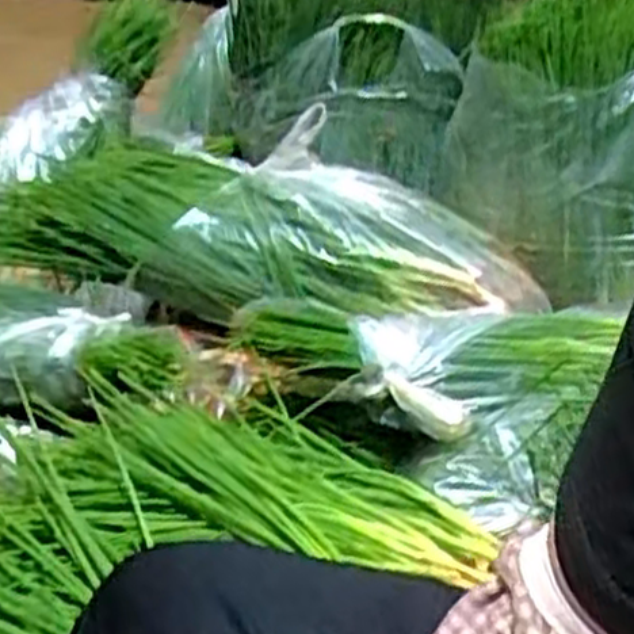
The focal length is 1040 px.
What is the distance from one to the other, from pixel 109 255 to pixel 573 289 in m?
0.57

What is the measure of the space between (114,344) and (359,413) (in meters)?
0.27

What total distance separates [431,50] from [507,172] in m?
0.28

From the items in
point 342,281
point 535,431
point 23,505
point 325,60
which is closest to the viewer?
point 23,505

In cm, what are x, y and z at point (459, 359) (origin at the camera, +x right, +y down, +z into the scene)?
(14.7, 4.4, 105.7)

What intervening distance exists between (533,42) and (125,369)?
624 mm

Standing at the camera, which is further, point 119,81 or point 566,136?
point 119,81

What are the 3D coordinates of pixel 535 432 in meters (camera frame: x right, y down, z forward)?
(0.209, 0.110, 0.980)

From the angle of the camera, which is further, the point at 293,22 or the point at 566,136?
the point at 293,22

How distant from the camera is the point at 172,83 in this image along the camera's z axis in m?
1.67

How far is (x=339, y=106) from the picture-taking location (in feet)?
4.94

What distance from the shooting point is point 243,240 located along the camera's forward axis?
1.21m

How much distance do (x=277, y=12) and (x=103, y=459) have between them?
95.2 cm

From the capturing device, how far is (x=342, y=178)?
1306 millimetres

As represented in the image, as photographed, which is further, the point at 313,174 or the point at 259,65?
the point at 259,65

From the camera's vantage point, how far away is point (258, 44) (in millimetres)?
1561

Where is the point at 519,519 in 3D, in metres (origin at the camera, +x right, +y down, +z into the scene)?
(0.187, 0.187, 0.949)

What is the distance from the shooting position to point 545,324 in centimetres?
111.8

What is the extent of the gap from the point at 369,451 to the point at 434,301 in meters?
0.21

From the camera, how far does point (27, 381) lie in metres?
1.12

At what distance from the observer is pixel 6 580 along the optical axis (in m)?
0.83

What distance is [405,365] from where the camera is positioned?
1.05 m

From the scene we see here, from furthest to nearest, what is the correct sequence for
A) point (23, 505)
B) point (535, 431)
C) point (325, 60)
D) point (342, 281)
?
point (325, 60) → point (342, 281) → point (535, 431) → point (23, 505)
